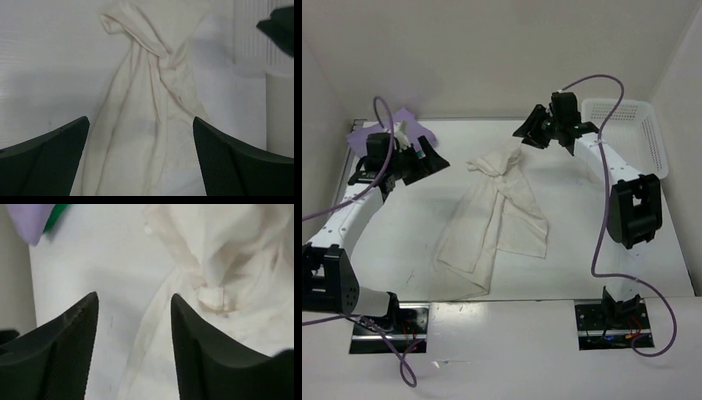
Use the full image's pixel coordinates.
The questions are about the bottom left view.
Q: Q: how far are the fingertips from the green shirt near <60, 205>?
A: The distance separating the green shirt near <60, 205> from the fingertips is 42.3 cm.
